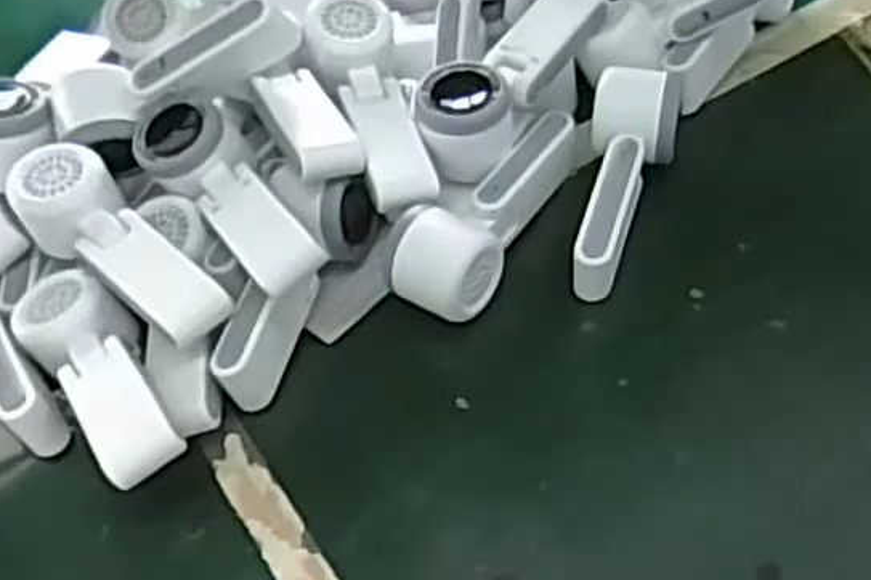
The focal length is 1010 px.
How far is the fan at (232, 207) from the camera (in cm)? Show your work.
Endpoints: (151, 103), (304, 278)
Physical size ≈ 13.8 cm
Apparent size = √((304 − 151)² + (278 − 103)²) = 232 px
Distance from the camera = focal length × physical size / apparent size = 1010 × 13.8 / 232 = 60.1 cm
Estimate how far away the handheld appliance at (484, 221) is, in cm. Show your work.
Endpoints: (555, 112), (431, 314)
Physical size ≈ 14.8 cm
Apparent size = √((555 − 431)² + (314 − 112)²) = 237 px
Distance from the camera = focal length × physical size / apparent size = 1010 × 14.8 / 237 = 63.1 cm
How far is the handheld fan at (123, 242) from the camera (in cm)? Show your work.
Endpoints: (26, 153), (199, 339)
Physical size ≈ 14.6 cm
Apparent size = √((199 − 26)² + (339 − 153)²) = 254 px
Distance from the camera = focal length × physical size / apparent size = 1010 × 14.6 / 254 = 58.1 cm
